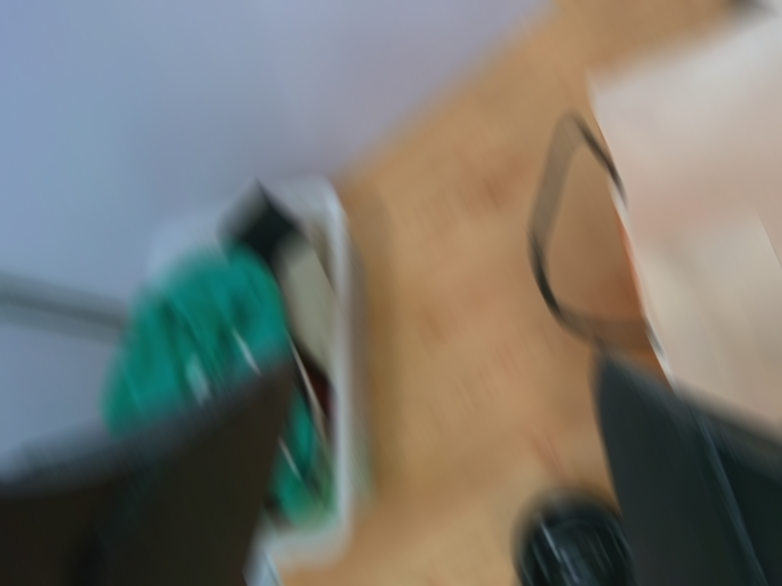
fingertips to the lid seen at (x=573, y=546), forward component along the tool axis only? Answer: 1.1 inches.
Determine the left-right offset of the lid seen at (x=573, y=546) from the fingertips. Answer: Right 3.7 inches.
